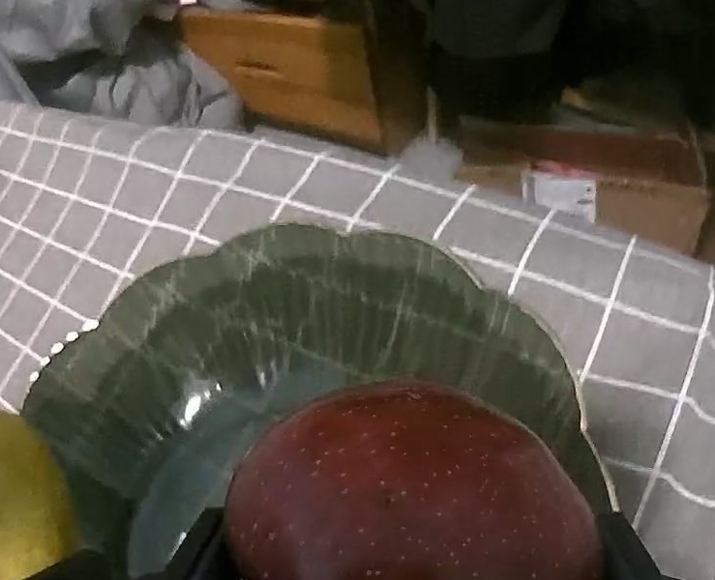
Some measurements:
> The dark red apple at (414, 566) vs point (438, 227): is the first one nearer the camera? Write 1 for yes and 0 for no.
1
